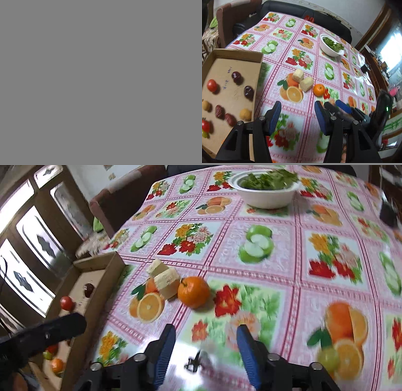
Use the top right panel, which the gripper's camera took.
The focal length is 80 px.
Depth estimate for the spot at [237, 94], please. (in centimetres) 14.1 centimetres
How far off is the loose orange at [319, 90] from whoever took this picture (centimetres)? 21.2 centimetres
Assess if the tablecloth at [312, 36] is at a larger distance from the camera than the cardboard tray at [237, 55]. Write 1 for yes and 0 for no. 1
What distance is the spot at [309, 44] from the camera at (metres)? 0.357 metres
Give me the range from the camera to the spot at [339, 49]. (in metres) 0.357 metres
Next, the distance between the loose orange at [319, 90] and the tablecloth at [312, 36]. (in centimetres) 33.3 centimetres
